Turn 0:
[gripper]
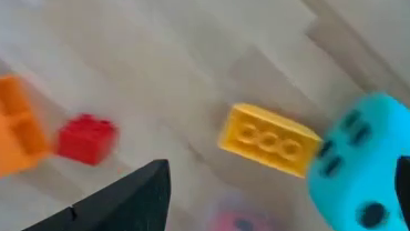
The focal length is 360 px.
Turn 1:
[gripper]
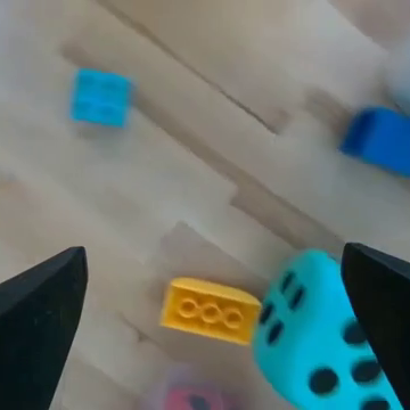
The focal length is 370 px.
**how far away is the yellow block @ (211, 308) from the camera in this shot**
About 26.1 centimetres from the camera.

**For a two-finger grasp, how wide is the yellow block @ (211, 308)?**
It's about 3.7 centimetres across.

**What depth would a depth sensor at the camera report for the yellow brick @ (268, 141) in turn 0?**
It's roughly 25.3 centimetres from the lens.

